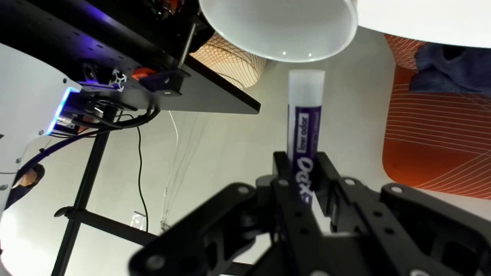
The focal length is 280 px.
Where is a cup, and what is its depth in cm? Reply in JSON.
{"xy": [290, 31], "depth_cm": 20.7}
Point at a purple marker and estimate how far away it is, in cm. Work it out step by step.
Pixel: (305, 79)
Opposite edges: (287, 136), (318, 138)
Apparent span = sqrt((318 - 287)^2 + (138 - 136)^2) = 31 px
True span ≈ 1.6 cm
Distance = focal length * true span / apparent span = 280 * 1.6 / 31 = 14.5 cm
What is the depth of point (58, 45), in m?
0.355
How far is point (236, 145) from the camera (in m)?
1.420
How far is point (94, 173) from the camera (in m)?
0.734
